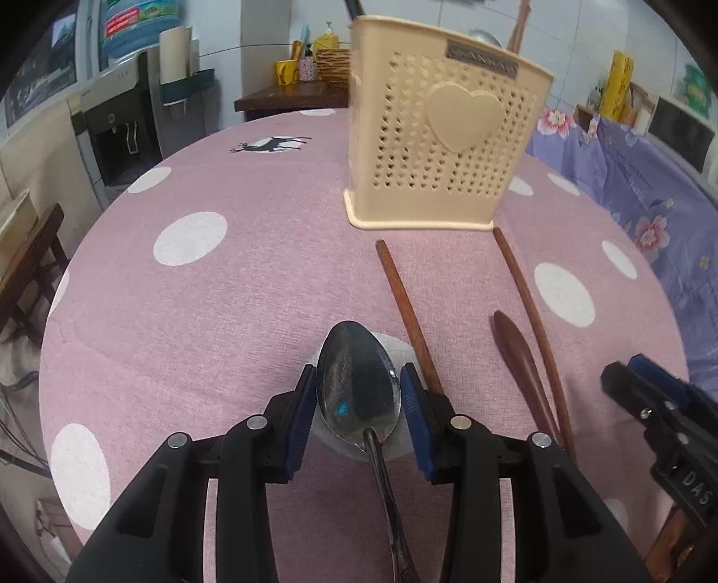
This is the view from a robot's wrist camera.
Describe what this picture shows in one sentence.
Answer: A black gripper reaches over a table covered with a pink, white-spotted cloth, where a metal spoon, wooden sticks and a brown wooden utensil lie in front of a perforated cream utensil holder.
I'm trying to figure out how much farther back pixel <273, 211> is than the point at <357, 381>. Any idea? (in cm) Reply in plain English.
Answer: Looks like 11.0 cm.
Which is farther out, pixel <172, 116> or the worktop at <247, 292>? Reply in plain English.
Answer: Pixel <172, 116> is further away.
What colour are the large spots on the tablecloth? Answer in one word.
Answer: White
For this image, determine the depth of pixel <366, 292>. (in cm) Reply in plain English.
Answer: Estimated at 17.3 cm.
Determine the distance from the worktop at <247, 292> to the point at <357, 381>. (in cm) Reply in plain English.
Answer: That's roughly 9.7 cm.
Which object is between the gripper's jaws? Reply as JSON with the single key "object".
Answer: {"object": "metal spoon"}
